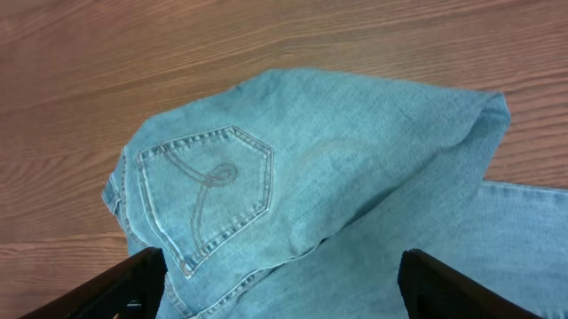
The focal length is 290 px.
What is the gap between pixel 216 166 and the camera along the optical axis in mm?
305

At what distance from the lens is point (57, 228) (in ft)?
1.39

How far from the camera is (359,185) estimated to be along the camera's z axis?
9.65 inches

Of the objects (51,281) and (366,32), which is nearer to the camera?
(366,32)

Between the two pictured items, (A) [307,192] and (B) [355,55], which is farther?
(B) [355,55]

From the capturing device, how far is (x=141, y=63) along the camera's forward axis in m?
0.41

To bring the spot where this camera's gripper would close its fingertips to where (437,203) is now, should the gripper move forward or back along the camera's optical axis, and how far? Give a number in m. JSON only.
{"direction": "forward", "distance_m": 0.119}

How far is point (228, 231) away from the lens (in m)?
0.28

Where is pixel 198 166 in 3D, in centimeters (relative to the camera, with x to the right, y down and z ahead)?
(-8.8, 0.8, 30.6)

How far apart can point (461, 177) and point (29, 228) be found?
22.47 inches

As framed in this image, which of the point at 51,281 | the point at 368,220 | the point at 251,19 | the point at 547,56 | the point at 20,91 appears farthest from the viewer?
the point at 20,91

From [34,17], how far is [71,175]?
0.28 meters

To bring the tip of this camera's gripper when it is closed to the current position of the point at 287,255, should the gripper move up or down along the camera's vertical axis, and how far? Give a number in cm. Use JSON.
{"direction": "down", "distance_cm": 5.8}

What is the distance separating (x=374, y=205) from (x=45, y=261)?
479 millimetres

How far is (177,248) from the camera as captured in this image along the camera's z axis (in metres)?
0.29

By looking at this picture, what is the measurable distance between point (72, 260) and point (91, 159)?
0.15 m

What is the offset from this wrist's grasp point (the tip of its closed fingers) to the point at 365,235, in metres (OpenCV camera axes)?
(0.069, 0.029, 0.142)

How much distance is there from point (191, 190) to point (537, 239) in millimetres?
348

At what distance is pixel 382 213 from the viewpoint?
0.22m

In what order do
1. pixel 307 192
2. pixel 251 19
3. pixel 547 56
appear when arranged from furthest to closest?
1. pixel 251 19
2. pixel 547 56
3. pixel 307 192

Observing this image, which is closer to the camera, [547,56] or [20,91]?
[547,56]

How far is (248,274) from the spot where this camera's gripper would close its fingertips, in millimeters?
203

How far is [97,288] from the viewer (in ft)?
0.21

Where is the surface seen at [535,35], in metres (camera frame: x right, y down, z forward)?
(0.264, -0.127, 0.297)

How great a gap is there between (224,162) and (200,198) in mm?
45

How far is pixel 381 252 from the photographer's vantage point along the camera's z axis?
0.761ft

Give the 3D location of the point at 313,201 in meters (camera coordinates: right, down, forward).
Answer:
(0.029, 0.040, 0.264)
